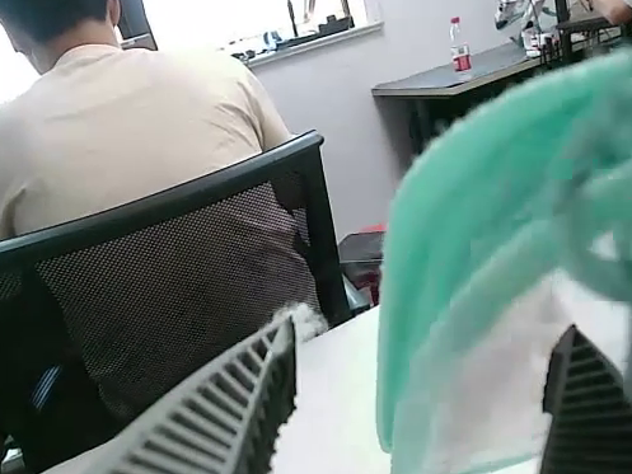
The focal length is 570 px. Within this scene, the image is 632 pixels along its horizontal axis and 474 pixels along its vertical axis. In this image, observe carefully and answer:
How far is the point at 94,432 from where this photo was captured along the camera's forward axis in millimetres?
714

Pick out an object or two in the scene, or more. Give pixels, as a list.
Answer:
- black mesh chair [174,284]
- pouch [518,233]

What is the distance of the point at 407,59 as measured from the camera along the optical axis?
8.313 feet

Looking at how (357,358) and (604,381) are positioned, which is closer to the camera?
(604,381)

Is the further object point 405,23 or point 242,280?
point 405,23

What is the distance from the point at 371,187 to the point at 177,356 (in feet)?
6.571

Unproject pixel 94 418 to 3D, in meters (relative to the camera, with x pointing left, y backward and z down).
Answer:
(0.271, -0.718, 0.222)

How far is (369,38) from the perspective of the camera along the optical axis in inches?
97.29

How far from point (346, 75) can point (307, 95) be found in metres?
0.200

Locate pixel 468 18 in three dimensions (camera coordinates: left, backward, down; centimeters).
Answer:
(-69.6, -258.9, -99.7)

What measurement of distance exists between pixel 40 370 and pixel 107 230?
20.4 centimetres

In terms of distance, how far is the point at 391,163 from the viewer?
2.636m

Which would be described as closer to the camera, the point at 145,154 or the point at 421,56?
the point at 145,154

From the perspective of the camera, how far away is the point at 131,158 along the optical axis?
738mm

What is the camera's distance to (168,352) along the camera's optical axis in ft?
2.313

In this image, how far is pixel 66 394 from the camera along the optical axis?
2.251 feet

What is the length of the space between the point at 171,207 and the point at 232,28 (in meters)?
1.883

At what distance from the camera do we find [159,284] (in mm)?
649
